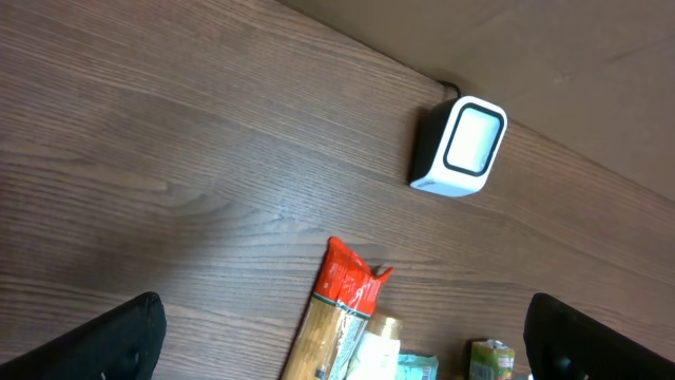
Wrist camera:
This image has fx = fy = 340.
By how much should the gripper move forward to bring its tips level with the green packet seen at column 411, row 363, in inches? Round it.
9in

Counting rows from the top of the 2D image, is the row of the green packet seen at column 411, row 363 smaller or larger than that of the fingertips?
larger

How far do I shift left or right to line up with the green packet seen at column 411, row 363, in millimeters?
98mm to the right

